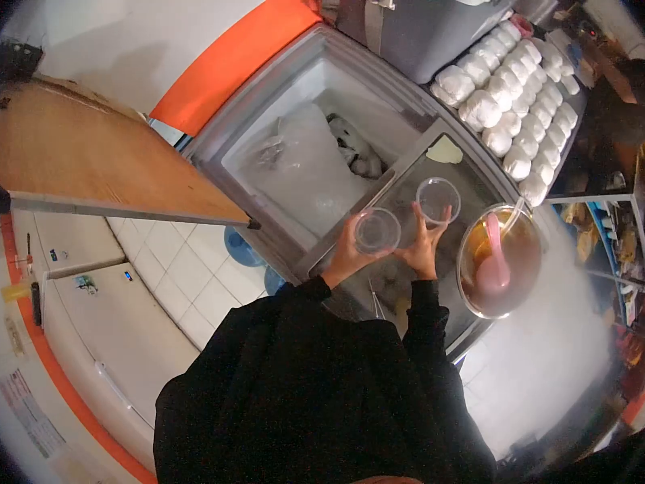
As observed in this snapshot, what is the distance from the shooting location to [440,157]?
0.498m

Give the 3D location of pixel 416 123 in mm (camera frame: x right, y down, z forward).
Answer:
(229, -286, 521)

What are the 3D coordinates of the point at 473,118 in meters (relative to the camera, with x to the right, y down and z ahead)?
(0.348, -0.282, 0.443)

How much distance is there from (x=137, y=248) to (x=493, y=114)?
6.985 ft

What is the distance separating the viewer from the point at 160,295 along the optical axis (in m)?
1.508

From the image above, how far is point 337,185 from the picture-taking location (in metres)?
0.779

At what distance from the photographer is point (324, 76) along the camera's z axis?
0.671m

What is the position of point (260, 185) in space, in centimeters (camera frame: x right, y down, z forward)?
(-17.7, -16.1, 68.0)

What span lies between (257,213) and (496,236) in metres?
0.552

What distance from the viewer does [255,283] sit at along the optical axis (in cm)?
155.1

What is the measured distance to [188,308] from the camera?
148.4cm

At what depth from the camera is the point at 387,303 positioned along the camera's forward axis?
2.891ft

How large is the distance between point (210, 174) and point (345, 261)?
1.381ft

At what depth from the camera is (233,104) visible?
53.8cm

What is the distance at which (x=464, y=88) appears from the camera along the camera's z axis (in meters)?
0.398
